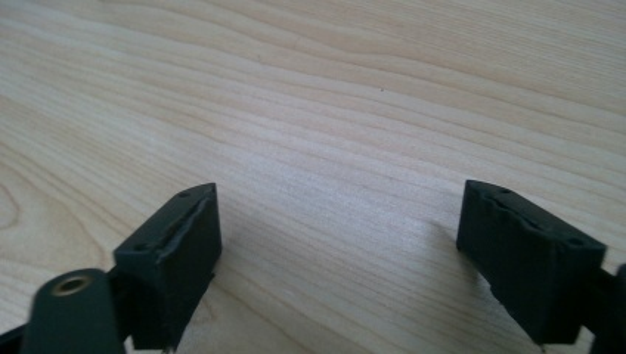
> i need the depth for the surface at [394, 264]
approximately 10.2 cm
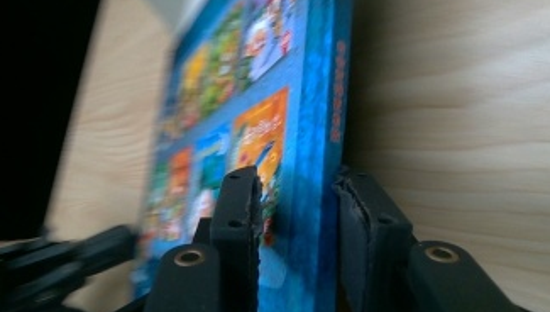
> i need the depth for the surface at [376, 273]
approximately 7.4 cm
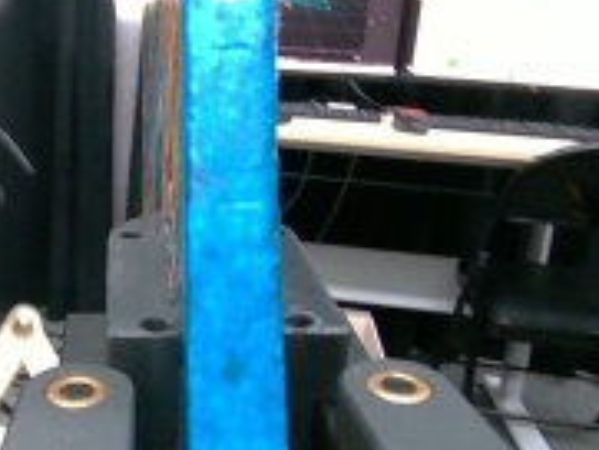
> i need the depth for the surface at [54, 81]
approximately 194.5 cm
